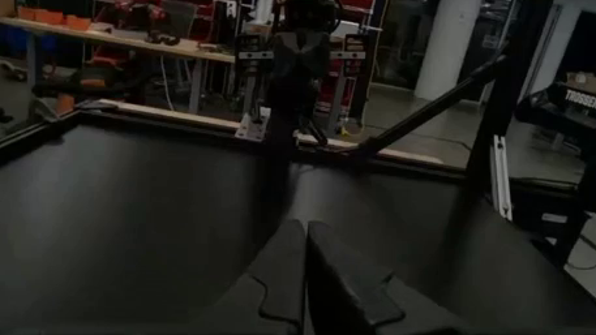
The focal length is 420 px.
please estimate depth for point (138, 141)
71.1 cm

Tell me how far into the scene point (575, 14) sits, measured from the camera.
443.5 cm

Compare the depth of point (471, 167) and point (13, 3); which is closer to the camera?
point (471, 167)

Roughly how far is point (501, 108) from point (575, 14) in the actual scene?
469.5 cm

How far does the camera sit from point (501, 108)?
72.7 cm

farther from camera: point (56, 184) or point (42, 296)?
point (56, 184)

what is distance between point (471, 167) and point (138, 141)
58.8 cm

